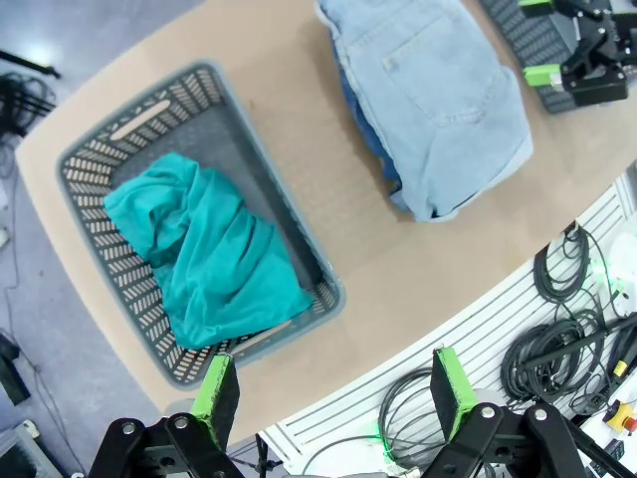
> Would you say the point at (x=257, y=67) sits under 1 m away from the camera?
Yes
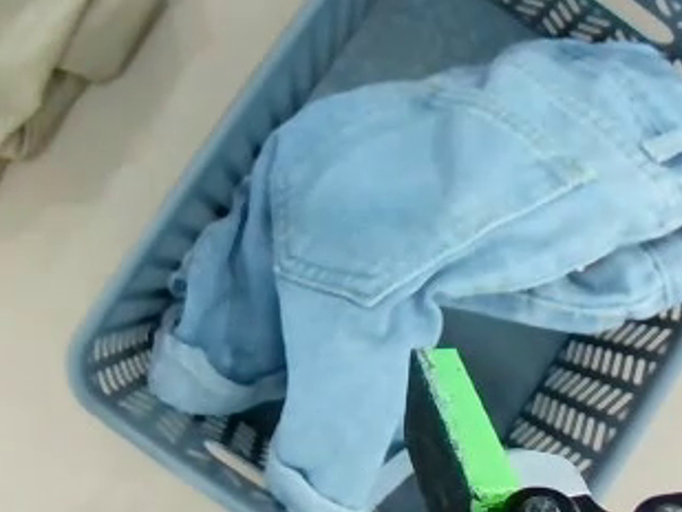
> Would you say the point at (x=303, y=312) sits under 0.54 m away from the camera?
Yes
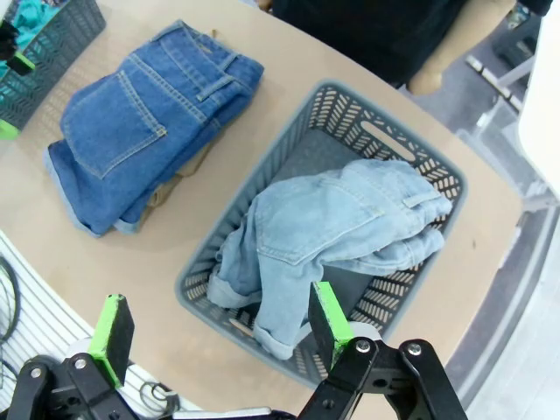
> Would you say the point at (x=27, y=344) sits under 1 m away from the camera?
Yes
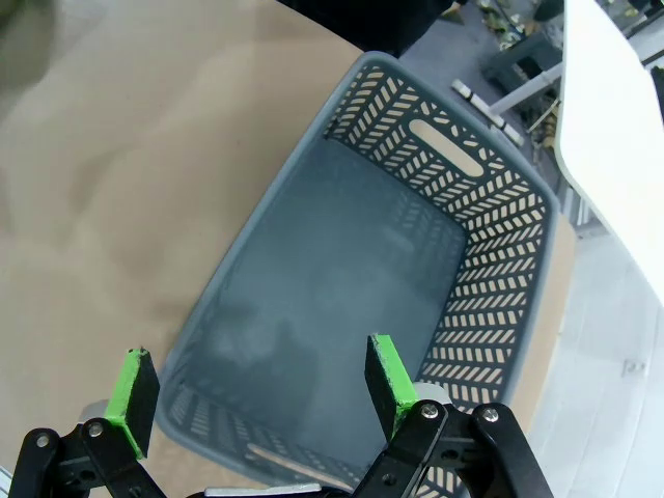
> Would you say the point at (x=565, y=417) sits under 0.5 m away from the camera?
No
